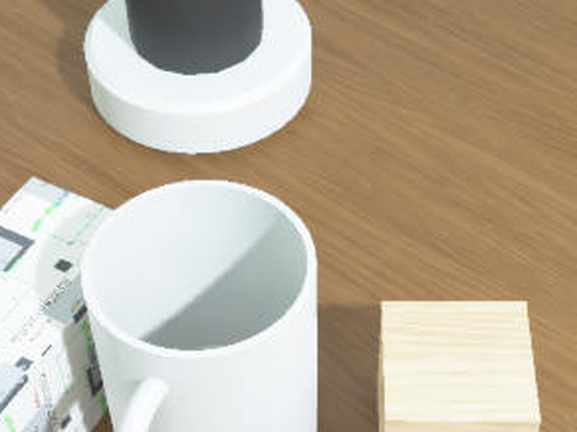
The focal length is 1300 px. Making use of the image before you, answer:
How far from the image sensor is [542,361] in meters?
0.585

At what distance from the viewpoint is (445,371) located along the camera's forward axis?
0.510 m

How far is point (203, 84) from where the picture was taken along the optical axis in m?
0.666

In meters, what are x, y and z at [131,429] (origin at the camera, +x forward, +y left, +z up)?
(0.457, 0.055, -0.075)

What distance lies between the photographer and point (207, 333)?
584mm

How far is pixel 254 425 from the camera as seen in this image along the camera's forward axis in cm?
49.6

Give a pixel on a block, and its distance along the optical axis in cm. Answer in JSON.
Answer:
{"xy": [457, 401], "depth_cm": 50.0}

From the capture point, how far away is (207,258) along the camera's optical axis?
21.52 inches

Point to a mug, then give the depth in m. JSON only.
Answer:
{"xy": [205, 298], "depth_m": 0.566}

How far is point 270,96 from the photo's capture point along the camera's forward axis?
0.667 meters

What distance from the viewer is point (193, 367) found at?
46.1cm

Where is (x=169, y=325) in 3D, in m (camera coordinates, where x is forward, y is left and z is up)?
(0.571, 0.052, -0.048)
